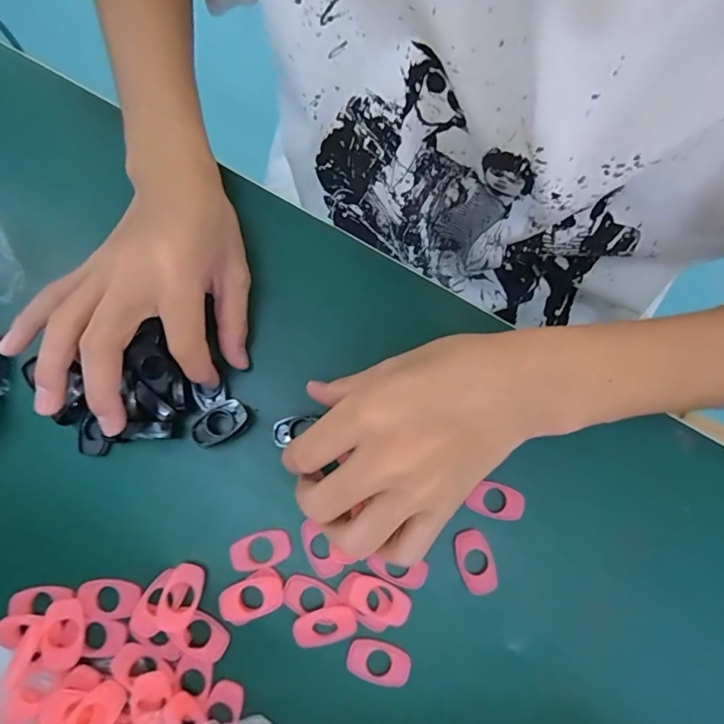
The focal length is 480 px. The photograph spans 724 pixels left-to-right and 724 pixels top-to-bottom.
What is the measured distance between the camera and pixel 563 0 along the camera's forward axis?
6.38 inches

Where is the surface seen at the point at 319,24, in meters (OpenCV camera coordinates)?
(-0.022, -0.174, 0.248)

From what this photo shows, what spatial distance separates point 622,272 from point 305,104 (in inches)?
9.44

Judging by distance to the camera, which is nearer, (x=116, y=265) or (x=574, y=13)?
(x=574, y=13)

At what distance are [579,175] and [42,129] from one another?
51.0cm

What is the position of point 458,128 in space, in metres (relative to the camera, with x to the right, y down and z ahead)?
(0.053, -0.129, 0.266)

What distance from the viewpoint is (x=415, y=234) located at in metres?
0.316

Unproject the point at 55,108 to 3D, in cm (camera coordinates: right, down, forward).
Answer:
(-30.6, -25.4, 48.1)

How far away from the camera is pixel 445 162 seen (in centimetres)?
28.6

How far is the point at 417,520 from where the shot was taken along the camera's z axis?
208 millimetres

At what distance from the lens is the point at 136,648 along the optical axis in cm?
25.0

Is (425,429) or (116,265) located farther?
(116,265)

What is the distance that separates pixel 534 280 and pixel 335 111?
7.75 inches

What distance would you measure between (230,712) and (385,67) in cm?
33.9

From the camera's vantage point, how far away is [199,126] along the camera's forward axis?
0.282m

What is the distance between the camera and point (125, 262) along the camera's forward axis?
0.236 metres

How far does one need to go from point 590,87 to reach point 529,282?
20.1 cm

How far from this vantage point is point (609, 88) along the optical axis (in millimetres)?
187

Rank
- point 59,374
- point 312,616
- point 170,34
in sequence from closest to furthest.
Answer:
point 59,374
point 312,616
point 170,34

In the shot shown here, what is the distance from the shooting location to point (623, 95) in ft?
0.614

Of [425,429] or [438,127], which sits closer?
[425,429]

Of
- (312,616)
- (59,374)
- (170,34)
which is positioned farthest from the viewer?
(170,34)

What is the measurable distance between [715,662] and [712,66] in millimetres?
317
